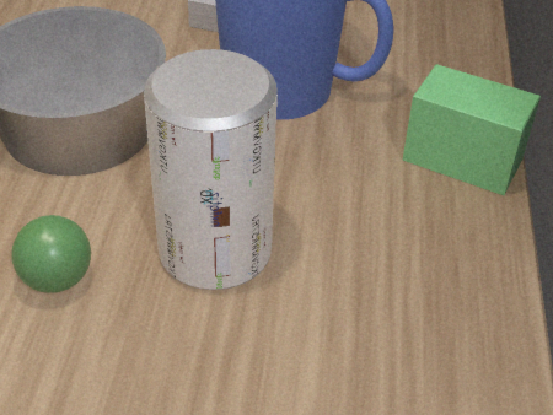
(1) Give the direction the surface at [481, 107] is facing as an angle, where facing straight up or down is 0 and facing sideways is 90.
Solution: 0°
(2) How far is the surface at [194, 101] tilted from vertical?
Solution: 90°
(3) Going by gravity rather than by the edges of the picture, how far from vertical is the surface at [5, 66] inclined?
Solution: 12°
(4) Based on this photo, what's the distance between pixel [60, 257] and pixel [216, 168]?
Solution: 4.0 in
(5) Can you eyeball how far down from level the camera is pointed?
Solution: 44°
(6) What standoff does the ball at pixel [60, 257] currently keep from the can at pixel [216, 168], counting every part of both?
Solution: 1.5 in
